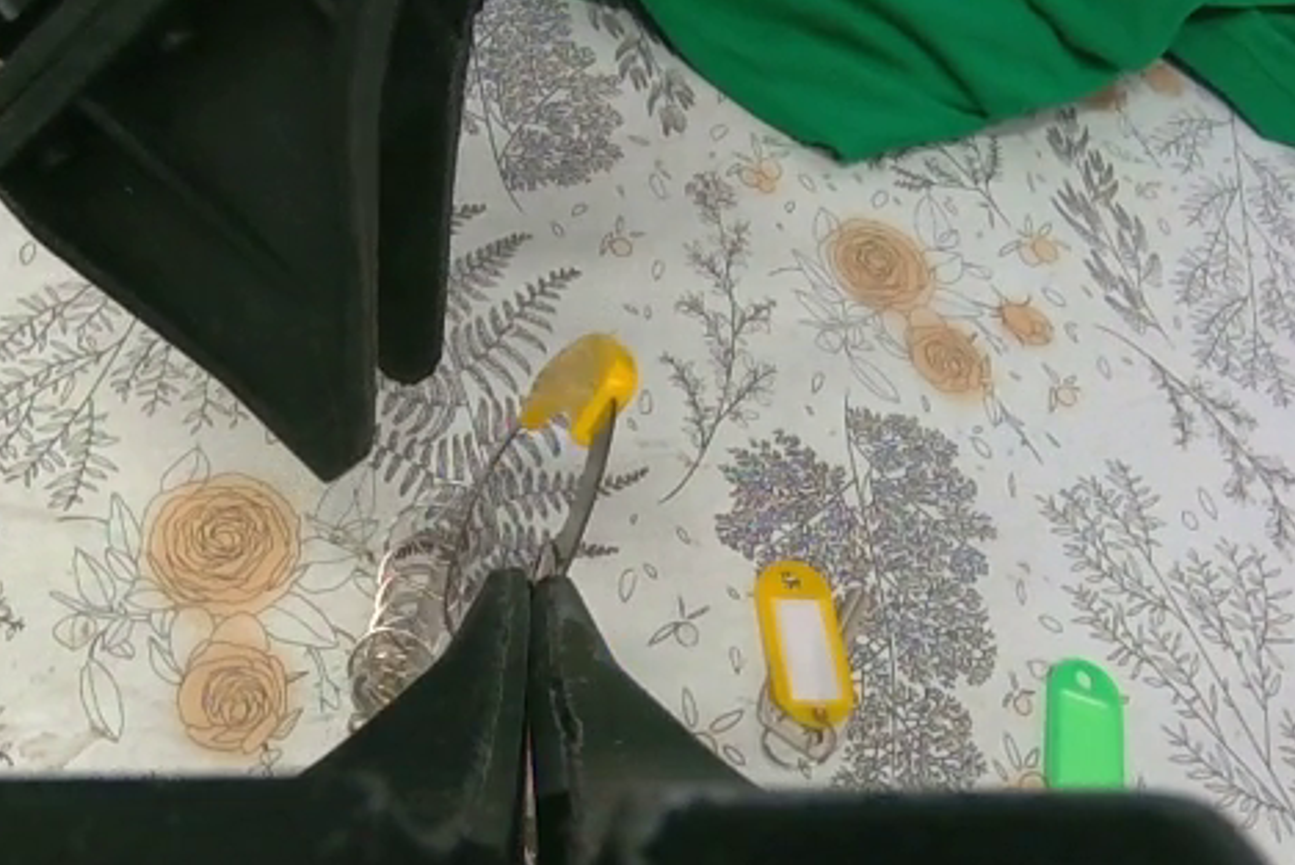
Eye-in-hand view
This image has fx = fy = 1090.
Okay, and how long is the yellow tag seen at (x=793, y=601), in m? Roughly is fine. approximately 0.05 m
Give me the range from the camera to the yellow tag seen at (x=793, y=601). [m] Roughly is fine. approximately 0.30 m
